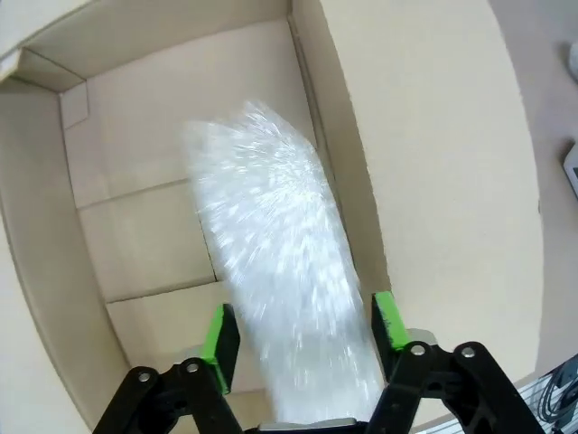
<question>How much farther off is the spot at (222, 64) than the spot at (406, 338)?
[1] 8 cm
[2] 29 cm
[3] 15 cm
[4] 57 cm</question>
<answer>[3] 15 cm</answer>
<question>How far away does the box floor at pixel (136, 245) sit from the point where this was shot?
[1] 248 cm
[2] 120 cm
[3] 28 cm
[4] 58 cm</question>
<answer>[3] 28 cm</answer>
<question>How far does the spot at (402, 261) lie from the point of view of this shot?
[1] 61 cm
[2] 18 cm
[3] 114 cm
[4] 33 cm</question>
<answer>[2] 18 cm</answer>
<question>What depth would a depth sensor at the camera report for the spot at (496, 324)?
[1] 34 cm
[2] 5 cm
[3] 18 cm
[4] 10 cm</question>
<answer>[3] 18 cm</answer>
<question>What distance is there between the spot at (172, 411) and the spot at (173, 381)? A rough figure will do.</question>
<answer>1 cm</answer>
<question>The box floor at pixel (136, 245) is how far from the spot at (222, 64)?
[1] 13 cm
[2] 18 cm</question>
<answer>[2] 18 cm</answer>
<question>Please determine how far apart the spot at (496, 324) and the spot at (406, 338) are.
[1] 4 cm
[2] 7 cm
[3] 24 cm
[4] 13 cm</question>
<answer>[4] 13 cm</answer>
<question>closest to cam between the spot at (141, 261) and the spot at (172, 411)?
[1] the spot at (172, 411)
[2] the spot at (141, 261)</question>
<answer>[1] the spot at (172, 411)</answer>
